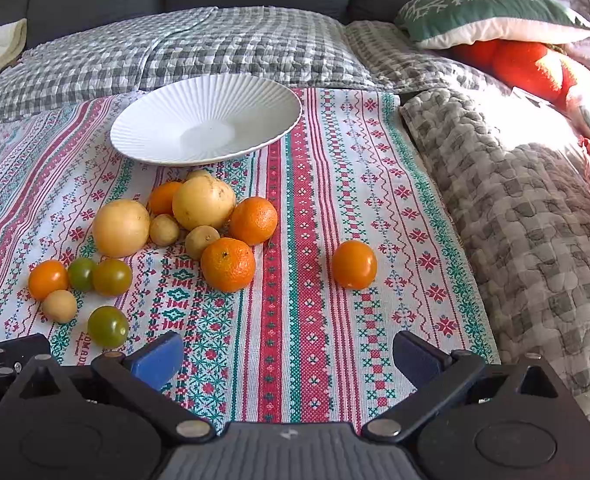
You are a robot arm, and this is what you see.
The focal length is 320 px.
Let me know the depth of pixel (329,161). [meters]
Around 0.318 meters
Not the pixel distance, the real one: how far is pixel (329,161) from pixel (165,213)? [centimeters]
Around 16.5 centimeters
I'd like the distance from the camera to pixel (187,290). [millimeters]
Around 226 millimeters
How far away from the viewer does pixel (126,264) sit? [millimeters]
Around 217 millimeters
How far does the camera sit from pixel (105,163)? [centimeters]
Around 32.2 centimeters
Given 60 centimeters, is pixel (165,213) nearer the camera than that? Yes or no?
Yes
